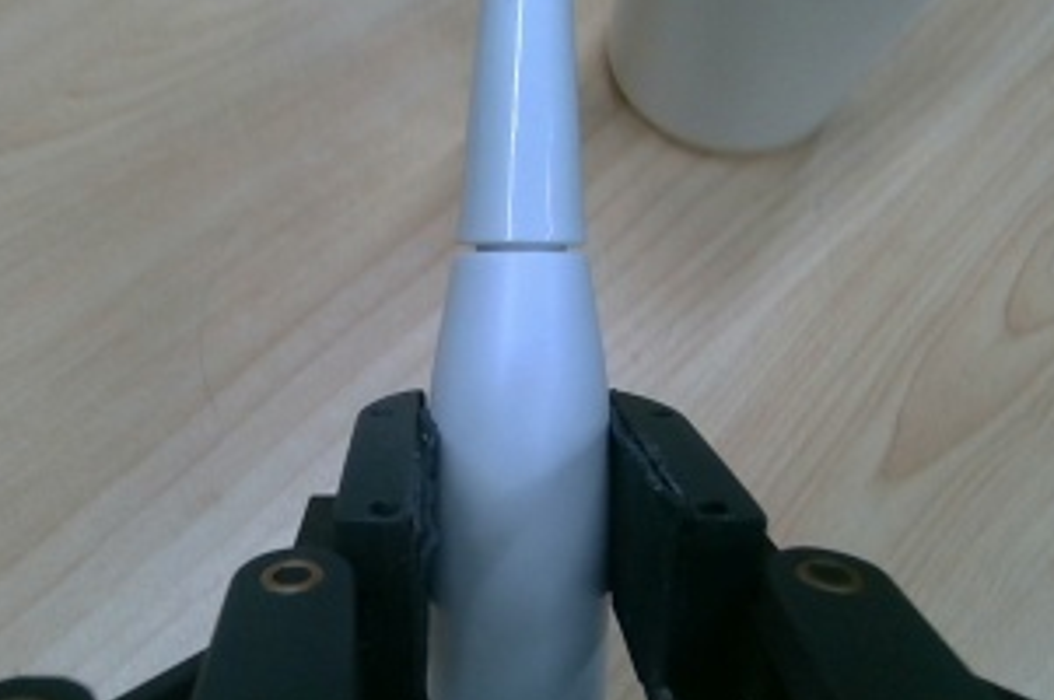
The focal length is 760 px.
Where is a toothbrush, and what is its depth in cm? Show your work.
Pixel: (519, 397)
Opposite edges: (435, 413), (607, 413)
Span in pixels = 607 − 435 = 172 px
Actual span ≈ 2.2 cm
Distance from the camera = focal length × actual span / span in pixels = 760 × 2.2 / 172 = 9.7 cm
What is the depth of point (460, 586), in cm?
9.5
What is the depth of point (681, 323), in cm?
20.2
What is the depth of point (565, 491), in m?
0.093
